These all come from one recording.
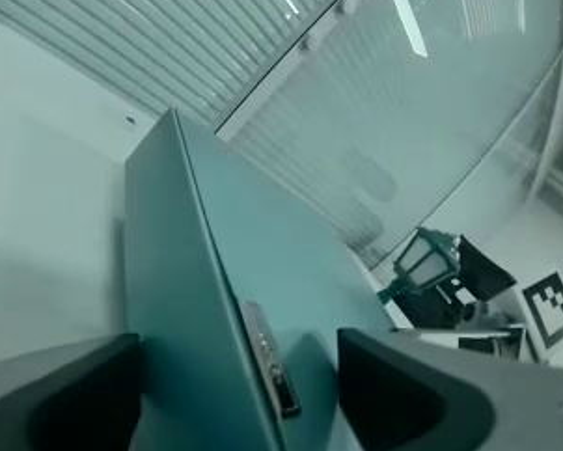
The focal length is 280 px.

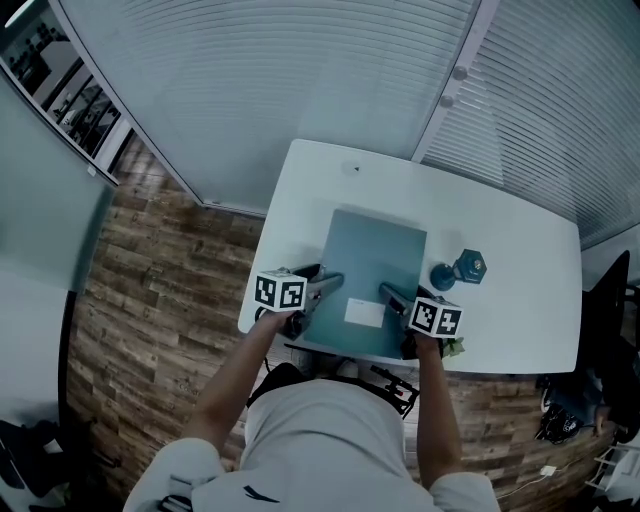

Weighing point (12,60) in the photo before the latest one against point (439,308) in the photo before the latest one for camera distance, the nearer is point (12,60) in the photo before the latest one.
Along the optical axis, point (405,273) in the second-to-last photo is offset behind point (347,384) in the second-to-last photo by 23.6cm.
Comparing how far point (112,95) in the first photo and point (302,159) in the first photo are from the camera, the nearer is point (112,95) in the first photo.
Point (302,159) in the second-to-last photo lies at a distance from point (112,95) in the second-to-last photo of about 44.2cm.
